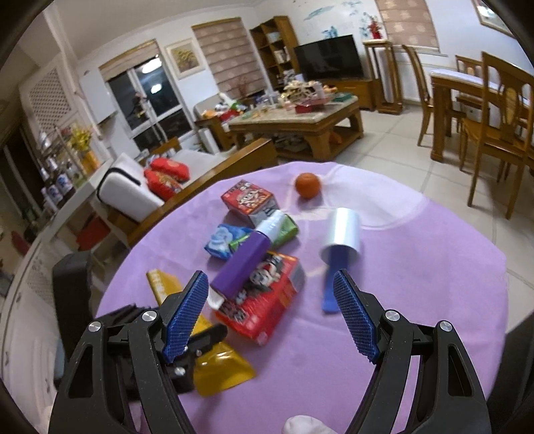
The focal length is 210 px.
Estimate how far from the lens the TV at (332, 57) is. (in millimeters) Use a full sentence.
The camera is separated from the TV at (332, 57) by 2369 mm.
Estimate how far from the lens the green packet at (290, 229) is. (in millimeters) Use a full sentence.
The camera is separated from the green packet at (290, 229) by 242 mm.
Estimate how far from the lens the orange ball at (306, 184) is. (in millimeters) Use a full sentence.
The camera is separated from the orange ball at (306, 184) by 284 mm.
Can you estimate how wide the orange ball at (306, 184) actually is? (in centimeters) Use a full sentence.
For the orange ball at (306, 184), the width is 3.6 cm.
